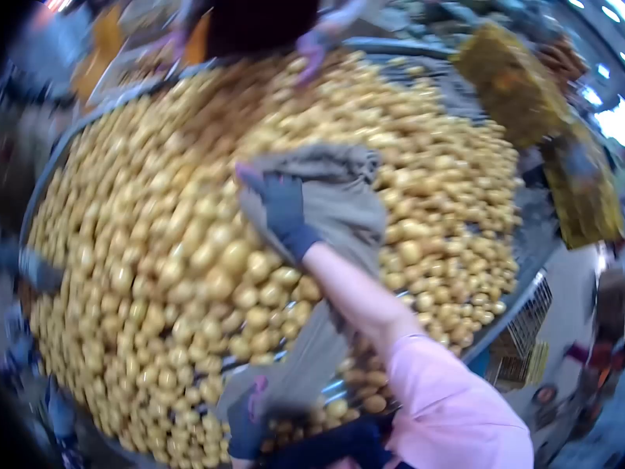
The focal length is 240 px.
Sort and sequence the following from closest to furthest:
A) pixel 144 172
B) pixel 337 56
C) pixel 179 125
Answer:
pixel 144 172, pixel 179 125, pixel 337 56

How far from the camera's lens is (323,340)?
0.389 m

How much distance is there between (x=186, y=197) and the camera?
1.339ft

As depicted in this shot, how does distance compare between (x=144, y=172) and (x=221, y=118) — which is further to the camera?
(x=221, y=118)

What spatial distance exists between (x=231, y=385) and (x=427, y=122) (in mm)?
780

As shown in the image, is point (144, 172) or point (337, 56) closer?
point (144, 172)

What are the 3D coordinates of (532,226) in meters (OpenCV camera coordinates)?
(0.811, -0.024, 0.614)

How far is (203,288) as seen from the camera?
1.204ft

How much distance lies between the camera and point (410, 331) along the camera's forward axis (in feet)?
0.870

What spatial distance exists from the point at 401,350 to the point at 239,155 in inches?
17.28

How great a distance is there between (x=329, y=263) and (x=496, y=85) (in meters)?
0.962

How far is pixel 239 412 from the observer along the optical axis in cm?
28.1

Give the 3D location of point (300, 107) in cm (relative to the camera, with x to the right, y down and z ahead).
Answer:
(-3.4, -29.4, 50.3)

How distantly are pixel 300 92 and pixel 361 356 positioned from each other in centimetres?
60.5

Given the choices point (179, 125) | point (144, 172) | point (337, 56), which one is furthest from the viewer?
point (337, 56)

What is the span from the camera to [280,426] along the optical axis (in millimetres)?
359

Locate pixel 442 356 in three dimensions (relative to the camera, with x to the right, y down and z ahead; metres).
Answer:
(0.131, 0.129, 0.199)

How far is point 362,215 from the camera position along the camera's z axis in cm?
44.3

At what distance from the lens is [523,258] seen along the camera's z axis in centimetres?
60.3

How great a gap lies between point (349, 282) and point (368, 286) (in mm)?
29

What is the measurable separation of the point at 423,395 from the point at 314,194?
1.183 feet

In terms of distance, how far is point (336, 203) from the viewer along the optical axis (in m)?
0.440

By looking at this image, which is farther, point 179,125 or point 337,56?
point 337,56
